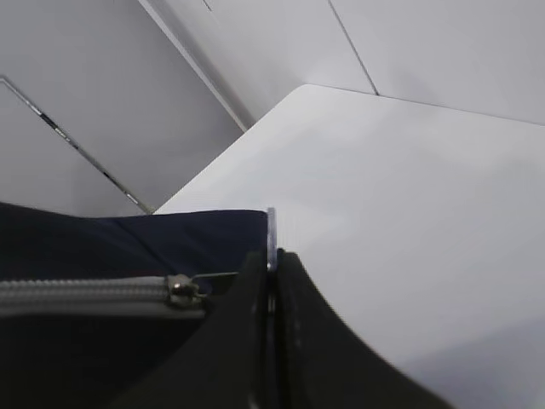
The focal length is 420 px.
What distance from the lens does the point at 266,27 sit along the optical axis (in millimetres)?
684

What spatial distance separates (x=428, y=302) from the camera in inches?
11.98

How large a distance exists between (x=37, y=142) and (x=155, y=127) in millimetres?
296

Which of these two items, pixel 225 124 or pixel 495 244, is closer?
pixel 495 244

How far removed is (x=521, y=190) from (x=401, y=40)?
0.645ft

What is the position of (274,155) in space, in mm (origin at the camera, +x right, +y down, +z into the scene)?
(0, -47, 580)

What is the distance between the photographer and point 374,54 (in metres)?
0.49

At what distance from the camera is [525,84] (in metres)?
0.34

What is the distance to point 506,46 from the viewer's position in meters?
0.33

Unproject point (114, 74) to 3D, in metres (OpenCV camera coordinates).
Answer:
(-0.417, -0.298, 1.097)

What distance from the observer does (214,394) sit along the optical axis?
0.06 metres

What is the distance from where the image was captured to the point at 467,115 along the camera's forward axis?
41.5 cm

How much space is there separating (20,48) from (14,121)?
6.75 inches

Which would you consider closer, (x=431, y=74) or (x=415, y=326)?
(x=415, y=326)

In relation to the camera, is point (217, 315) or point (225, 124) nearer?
point (217, 315)

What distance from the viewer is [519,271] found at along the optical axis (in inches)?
11.13

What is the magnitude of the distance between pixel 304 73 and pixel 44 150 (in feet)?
2.40

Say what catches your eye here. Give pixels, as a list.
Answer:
- zipper slider [180,290]
